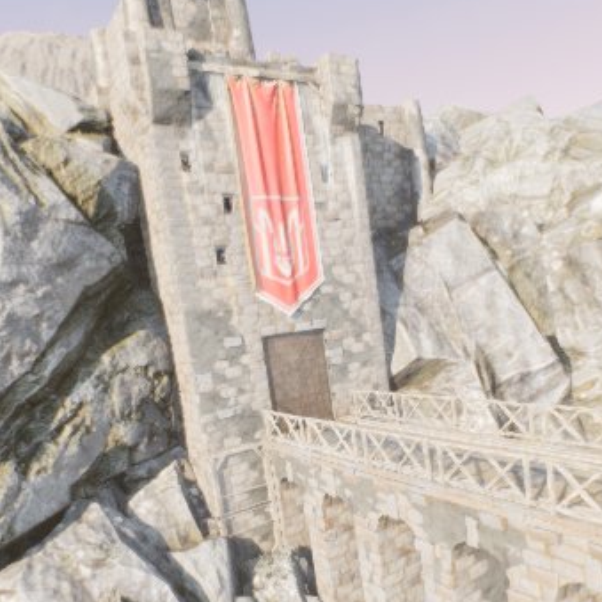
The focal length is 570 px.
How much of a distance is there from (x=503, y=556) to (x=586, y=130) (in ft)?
91.9

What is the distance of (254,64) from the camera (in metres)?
23.2

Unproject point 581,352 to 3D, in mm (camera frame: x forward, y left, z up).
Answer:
(26548, -13232, -2527)

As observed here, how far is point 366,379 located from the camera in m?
24.9

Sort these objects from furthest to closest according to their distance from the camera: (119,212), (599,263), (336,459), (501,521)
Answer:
1. (599,263)
2. (119,212)
3. (336,459)
4. (501,521)

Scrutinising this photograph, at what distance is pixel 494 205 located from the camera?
30.6m

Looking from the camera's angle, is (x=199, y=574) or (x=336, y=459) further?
(x=199, y=574)

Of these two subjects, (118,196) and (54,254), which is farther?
(118,196)

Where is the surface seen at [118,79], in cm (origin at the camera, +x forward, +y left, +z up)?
(2157, 642, 760)

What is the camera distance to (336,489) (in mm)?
18006

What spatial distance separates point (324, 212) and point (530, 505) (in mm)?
15625

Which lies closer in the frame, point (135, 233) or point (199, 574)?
point (199, 574)

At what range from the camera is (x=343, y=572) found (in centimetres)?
1916

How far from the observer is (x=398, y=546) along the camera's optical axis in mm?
16783

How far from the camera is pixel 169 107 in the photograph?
825 inches

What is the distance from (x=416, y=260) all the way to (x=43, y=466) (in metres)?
19.2

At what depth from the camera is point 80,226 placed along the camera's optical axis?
66.4 feet

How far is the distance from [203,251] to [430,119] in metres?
19.4

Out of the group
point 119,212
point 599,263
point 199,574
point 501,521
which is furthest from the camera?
point 599,263

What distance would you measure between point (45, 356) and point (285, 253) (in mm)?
9586

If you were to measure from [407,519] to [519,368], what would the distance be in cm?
1367

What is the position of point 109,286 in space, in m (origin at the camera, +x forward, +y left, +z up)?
(21.29, 7.03, 0.39)

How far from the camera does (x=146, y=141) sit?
21.5m
